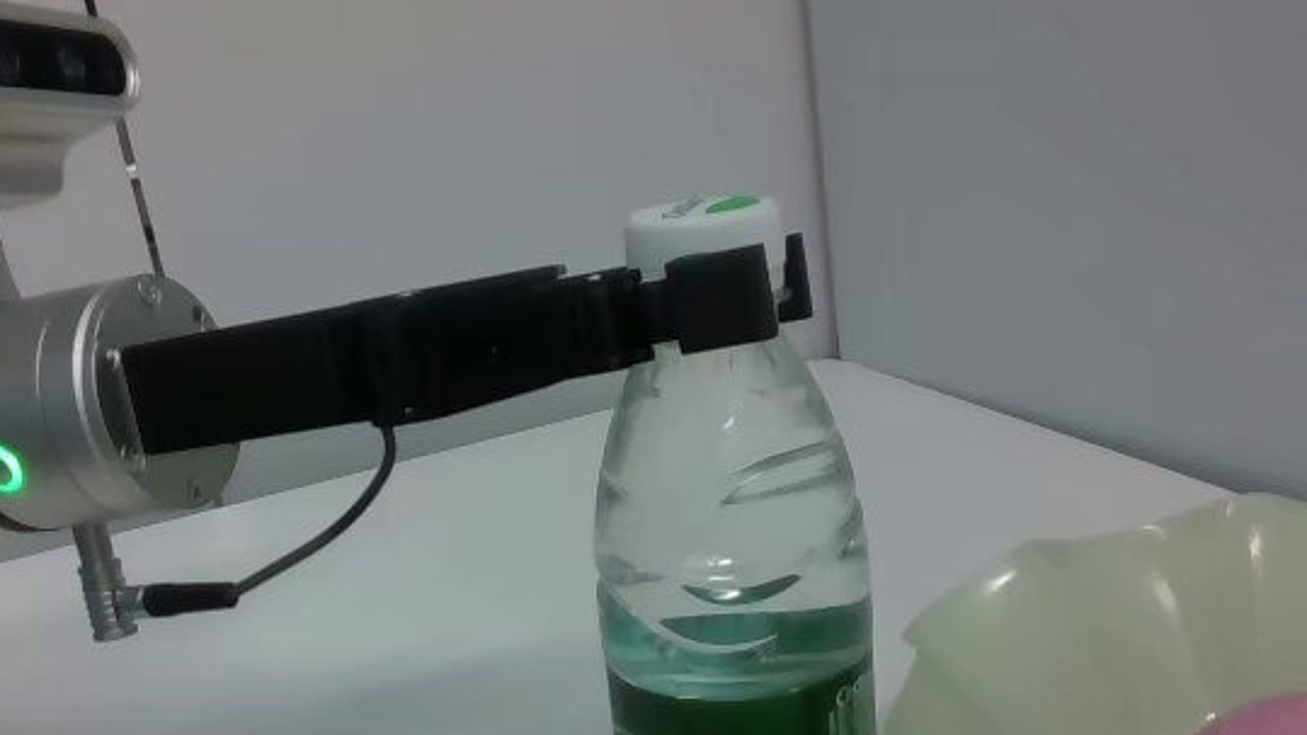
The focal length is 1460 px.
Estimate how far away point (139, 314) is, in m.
0.330
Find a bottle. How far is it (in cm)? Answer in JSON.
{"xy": [733, 568], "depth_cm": 29.7}
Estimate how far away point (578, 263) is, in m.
0.802
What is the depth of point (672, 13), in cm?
77.1
